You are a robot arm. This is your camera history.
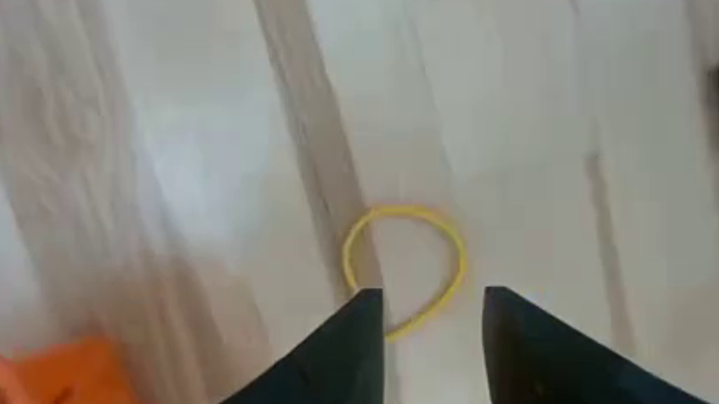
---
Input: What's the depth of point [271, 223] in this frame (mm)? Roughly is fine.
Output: about 174 mm
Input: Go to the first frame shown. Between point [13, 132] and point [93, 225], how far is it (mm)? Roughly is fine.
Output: about 36 mm
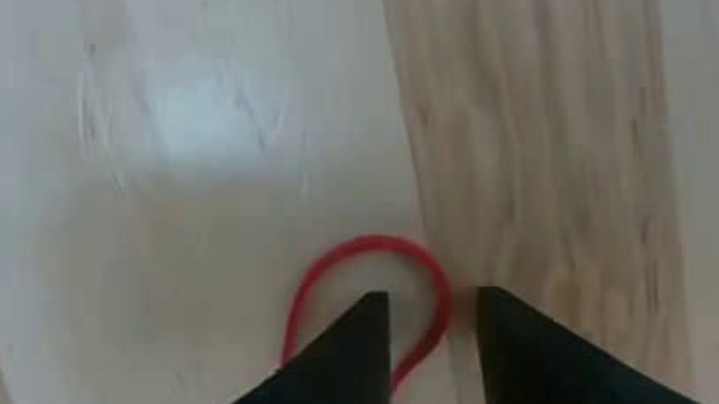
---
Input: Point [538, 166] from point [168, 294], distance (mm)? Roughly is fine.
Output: about 69 mm
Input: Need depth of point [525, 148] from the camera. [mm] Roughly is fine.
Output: about 98 mm
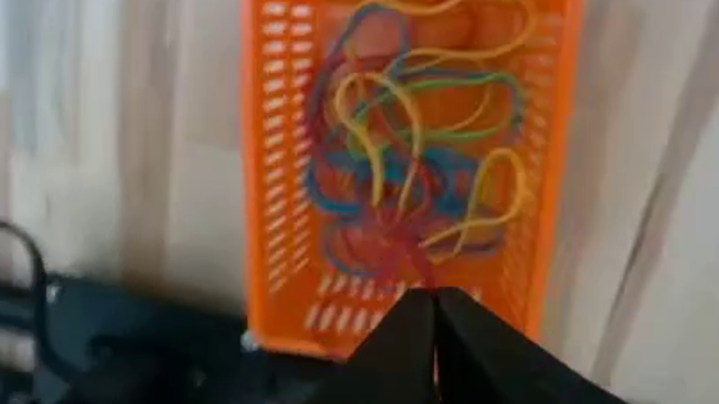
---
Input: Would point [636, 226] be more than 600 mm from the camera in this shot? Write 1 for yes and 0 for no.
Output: 0
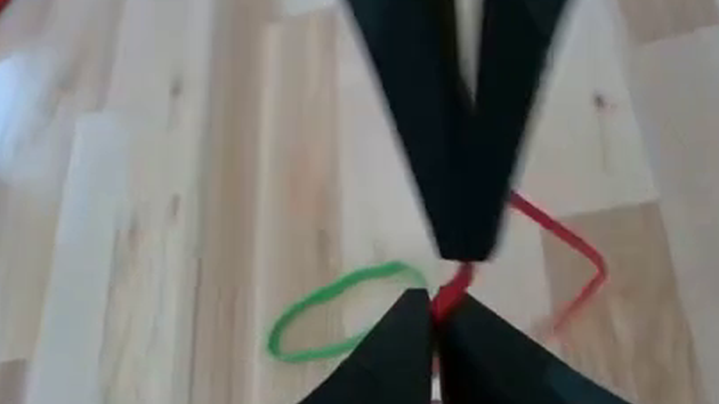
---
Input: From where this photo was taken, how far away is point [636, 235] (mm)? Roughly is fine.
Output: about 218 mm
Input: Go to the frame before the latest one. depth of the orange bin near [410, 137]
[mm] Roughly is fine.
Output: about 250 mm
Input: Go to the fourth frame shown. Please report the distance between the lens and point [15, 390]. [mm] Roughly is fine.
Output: about 302 mm
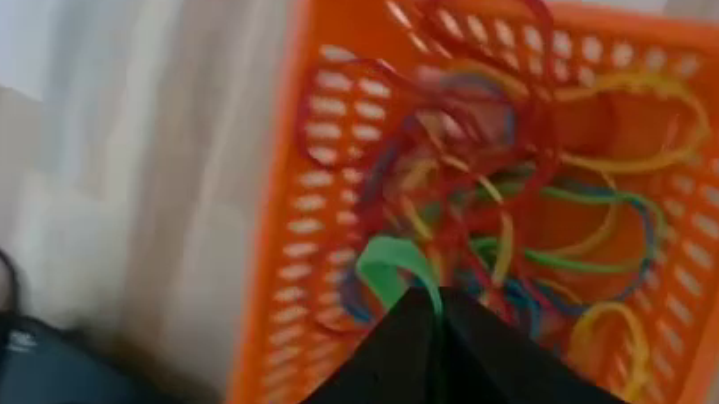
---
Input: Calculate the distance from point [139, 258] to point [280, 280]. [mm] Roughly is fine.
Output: about 105 mm
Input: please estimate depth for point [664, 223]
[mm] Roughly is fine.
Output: about 159 mm
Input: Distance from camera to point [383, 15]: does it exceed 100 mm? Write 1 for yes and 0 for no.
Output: 1
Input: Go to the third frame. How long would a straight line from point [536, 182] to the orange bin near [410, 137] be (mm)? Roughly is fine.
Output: about 61 mm
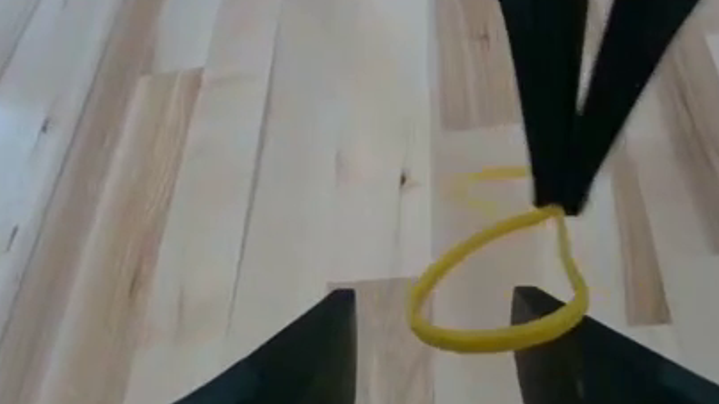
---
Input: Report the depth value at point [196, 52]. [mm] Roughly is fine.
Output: about 359 mm
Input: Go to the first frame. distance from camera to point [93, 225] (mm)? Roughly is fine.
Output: about 177 mm
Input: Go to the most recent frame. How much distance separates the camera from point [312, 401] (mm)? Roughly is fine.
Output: about 67 mm
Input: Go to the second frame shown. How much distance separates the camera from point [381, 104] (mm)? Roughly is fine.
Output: about 97 mm
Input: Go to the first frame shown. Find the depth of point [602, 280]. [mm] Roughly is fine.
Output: about 170 mm
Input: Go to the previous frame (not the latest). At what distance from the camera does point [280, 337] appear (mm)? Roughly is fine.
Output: about 173 mm
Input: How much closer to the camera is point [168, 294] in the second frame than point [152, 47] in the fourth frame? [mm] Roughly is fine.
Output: 265 mm
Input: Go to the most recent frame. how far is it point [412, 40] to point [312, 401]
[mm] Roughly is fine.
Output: about 274 mm
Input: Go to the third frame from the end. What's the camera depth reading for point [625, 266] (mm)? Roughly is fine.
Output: about 216 mm
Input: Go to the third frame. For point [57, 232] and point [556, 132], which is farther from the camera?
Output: point [57, 232]
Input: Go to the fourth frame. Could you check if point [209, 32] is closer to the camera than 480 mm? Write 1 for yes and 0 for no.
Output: 1
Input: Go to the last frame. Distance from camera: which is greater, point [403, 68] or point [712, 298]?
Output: point [403, 68]
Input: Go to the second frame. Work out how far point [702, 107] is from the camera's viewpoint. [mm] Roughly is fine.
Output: about 95 mm
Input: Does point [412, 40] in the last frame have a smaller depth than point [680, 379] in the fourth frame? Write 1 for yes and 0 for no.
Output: 0
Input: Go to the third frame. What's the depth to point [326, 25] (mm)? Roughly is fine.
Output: about 246 mm
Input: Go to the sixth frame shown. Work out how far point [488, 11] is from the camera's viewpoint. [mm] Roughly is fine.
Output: about 311 mm
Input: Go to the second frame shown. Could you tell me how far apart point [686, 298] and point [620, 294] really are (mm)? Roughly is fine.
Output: about 12 mm
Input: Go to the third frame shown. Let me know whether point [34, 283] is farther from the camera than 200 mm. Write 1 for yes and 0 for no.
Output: 1
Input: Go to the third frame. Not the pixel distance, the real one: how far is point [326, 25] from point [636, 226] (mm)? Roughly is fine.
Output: about 162 mm
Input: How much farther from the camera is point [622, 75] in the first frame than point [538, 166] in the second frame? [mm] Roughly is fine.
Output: 64 mm
